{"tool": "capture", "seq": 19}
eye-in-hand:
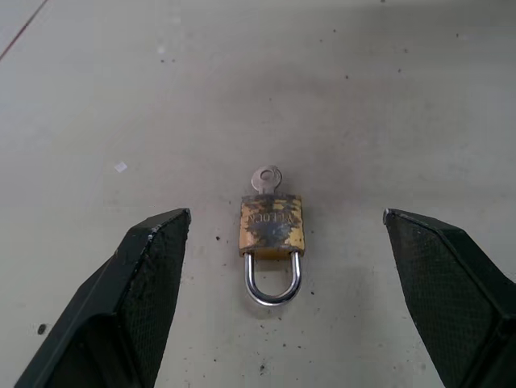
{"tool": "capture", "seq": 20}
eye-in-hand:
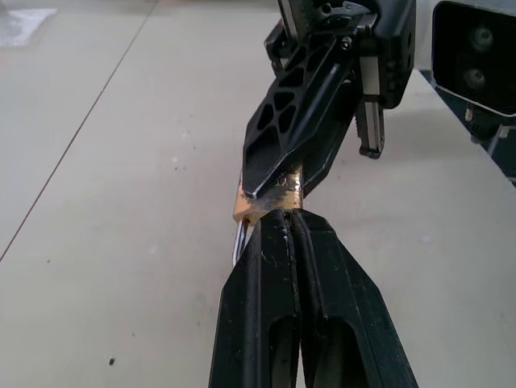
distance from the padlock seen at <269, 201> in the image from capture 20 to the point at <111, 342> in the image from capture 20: 13 centimetres
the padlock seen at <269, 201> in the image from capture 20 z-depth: 11 centimetres
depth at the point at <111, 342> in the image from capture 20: 17 centimetres
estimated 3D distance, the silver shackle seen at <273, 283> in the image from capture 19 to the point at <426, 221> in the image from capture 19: 5 centimetres
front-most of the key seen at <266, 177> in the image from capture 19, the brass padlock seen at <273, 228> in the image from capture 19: the brass padlock
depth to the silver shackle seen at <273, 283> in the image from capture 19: 11 centimetres
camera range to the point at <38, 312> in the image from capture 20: 18 centimetres
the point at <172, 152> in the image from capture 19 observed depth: 15 centimetres
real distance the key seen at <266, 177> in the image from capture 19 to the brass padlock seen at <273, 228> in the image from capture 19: 3 centimetres
